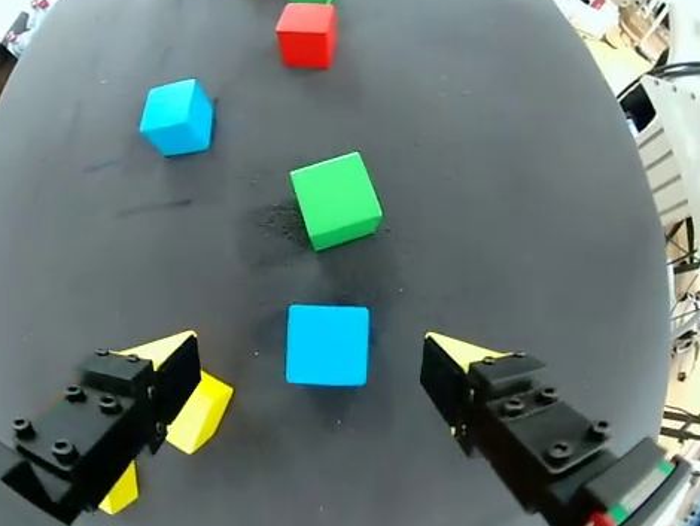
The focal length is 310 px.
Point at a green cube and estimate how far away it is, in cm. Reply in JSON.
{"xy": [335, 194], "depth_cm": 12.6}
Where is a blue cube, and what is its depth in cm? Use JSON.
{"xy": [326, 334], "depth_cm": 11.0}
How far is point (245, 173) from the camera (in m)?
0.164
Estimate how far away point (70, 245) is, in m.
0.163
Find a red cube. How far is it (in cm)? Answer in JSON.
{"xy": [306, 29], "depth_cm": 15.3}
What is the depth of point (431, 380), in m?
0.096
